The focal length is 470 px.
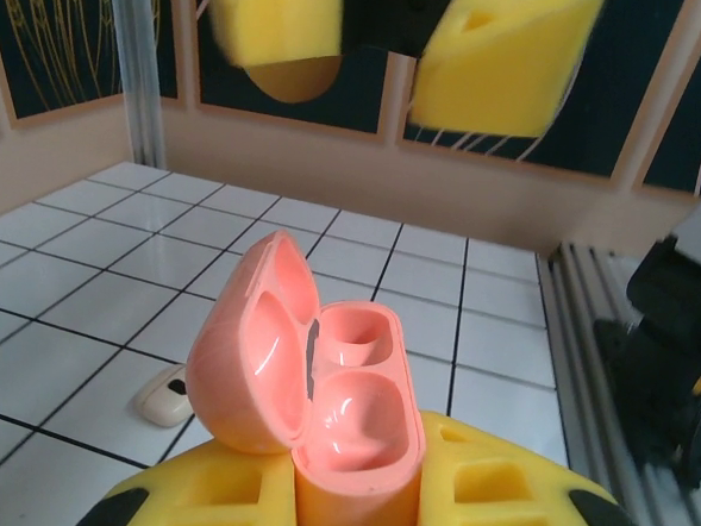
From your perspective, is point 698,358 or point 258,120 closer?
point 698,358

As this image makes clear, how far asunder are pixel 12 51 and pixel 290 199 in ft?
1.33

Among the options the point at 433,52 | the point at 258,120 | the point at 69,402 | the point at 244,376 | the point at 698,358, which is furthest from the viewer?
the point at 258,120

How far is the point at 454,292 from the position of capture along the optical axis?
58.1 centimetres

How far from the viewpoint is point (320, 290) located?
54.9cm

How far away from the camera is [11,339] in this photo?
0.42 m

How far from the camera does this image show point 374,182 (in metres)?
0.78

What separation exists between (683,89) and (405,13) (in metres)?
0.63

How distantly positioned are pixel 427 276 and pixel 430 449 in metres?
0.54

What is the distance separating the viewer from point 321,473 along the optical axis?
0.225ft

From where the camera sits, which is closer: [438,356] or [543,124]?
[543,124]

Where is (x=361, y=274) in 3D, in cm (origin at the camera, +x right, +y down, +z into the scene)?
(1.3, 1.4, 59.1)

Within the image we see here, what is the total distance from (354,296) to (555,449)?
0.26 m

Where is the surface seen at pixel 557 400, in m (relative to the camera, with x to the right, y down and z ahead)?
(0.195, 0.129, 0.442)

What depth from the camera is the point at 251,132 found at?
79.6cm

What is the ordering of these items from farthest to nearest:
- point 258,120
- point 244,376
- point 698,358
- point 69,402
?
1. point 258,120
2. point 698,358
3. point 69,402
4. point 244,376

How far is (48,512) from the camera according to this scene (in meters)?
0.30

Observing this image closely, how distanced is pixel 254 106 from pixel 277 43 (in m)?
0.70

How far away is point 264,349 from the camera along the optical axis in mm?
74

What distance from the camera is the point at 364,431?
0.263 feet

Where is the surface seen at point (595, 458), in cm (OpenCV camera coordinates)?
(20.4, 16.3, 39.0)

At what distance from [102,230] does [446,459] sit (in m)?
0.64
